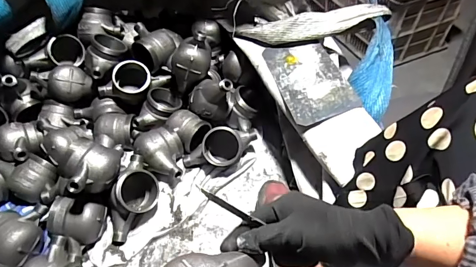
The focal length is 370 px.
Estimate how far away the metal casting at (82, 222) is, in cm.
65.4
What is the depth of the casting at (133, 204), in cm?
69.5
